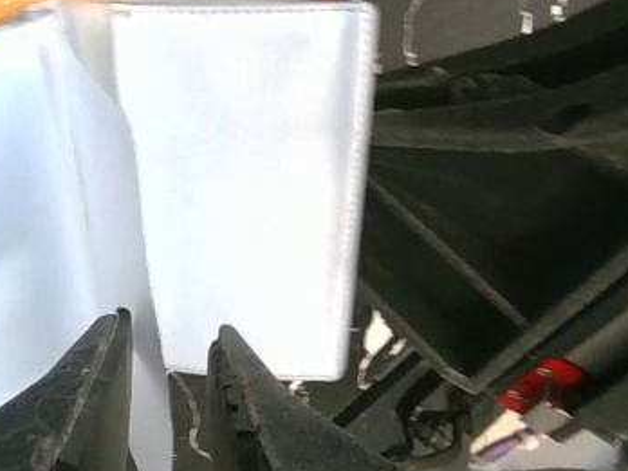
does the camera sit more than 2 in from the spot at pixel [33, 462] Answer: yes
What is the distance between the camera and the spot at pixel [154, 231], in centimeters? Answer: 17.9 cm
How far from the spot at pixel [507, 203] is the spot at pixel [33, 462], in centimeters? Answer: 11.7 cm
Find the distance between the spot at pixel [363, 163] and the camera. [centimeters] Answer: 16.7 cm
